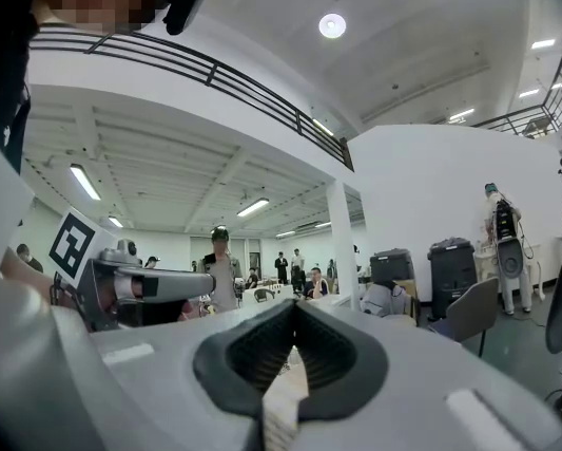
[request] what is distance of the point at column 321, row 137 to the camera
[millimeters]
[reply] 2891 millimeters
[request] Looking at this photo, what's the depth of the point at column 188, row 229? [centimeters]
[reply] 465.1 centimeters
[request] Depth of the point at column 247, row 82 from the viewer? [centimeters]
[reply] 191.5 centimeters
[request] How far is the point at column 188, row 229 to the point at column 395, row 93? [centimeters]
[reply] 825.1 centimeters
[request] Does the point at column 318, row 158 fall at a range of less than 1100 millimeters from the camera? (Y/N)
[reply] N
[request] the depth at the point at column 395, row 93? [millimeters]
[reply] 3476 millimeters
